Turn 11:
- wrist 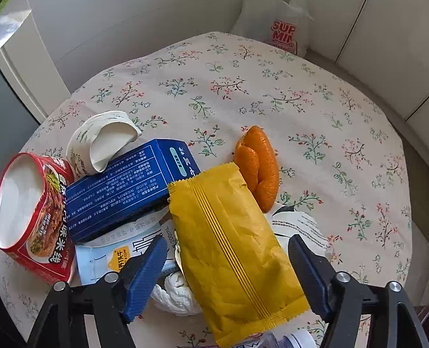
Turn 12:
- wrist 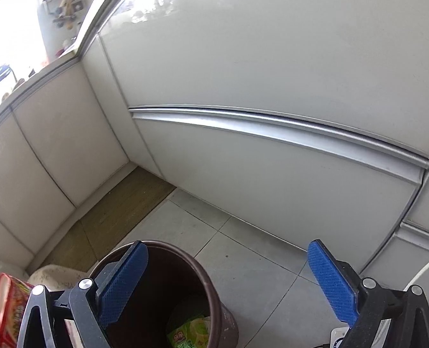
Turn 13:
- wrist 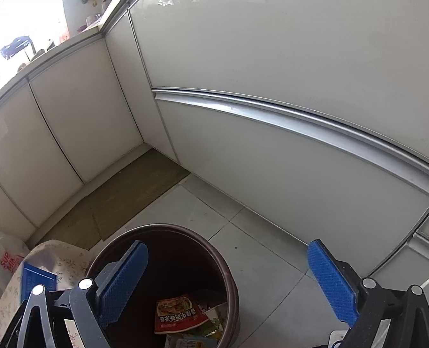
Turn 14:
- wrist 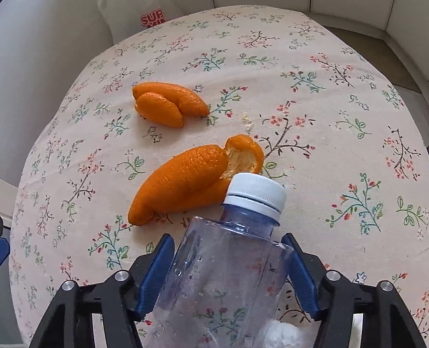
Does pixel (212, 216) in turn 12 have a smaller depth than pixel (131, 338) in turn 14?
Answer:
No.
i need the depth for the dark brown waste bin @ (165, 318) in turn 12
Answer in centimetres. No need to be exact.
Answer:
40cm.
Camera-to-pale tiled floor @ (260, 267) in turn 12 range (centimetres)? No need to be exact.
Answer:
49cm.
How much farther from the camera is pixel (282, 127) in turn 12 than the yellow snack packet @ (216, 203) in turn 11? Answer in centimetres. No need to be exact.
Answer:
12cm.
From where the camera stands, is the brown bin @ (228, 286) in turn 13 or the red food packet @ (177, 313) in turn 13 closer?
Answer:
The brown bin.
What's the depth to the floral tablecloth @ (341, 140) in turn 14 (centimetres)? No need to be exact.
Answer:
14cm.
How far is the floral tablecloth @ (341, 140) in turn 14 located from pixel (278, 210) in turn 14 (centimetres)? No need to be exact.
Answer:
10cm.
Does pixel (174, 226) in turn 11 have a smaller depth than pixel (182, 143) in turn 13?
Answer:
Yes.
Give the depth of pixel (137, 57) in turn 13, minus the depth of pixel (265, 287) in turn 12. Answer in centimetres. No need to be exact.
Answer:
8cm.
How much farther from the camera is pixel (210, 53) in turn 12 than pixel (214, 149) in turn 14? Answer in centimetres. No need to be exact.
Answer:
13cm.
